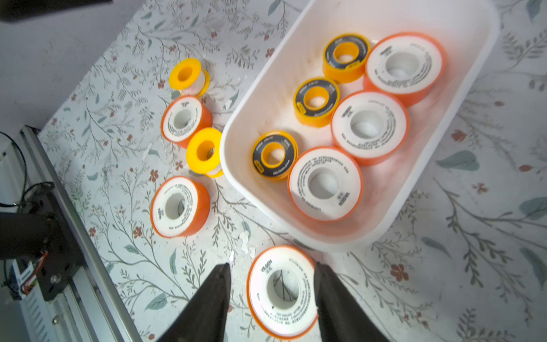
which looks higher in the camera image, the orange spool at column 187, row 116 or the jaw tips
the orange spool at column 187, row 116
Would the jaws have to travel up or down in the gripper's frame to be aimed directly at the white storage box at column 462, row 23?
up
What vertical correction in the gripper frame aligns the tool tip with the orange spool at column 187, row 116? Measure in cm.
up 2.3
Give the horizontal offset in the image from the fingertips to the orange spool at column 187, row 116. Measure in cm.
left 12.8
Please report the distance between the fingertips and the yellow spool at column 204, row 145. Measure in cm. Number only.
20.0
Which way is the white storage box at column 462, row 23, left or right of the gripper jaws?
right
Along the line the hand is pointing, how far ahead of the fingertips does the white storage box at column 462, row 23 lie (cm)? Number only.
15.5
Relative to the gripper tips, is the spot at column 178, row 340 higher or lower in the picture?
lower
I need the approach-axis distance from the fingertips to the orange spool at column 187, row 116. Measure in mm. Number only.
223
